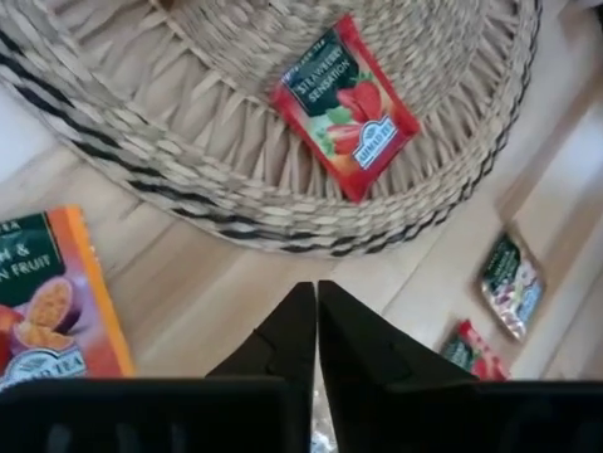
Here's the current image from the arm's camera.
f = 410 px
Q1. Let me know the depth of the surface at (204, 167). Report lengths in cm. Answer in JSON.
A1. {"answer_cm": 17.9}

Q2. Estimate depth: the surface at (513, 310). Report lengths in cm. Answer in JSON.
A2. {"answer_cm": 31.0}

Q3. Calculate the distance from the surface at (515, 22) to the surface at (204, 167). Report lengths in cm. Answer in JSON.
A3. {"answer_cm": 25.5}

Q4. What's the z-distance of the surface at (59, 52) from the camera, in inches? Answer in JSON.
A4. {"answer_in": 5.8}

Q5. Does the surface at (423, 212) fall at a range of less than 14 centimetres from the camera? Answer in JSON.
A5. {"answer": false}

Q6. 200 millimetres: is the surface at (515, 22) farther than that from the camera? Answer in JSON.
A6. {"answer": true}

